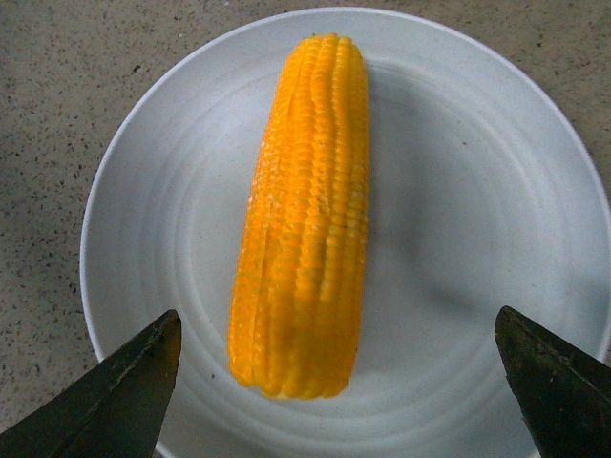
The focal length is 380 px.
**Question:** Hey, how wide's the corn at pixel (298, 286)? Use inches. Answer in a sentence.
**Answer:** The estimated width of the corn at pixel (298, 286) is 1.9 inches.

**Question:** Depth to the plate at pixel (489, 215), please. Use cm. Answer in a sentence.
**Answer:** The plate at pixel (489, 215) sits 18.2 centimeters from the camera.

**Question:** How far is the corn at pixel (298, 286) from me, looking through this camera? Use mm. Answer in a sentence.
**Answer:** The depth of the corn at pixel (298, 286) is 133 millimeters.

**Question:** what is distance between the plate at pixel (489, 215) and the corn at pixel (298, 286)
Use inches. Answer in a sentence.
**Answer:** The Euclidean distance from the plate at pixel (489, 215) to the corn at pixel (298, 286) measures 4.2 inches.

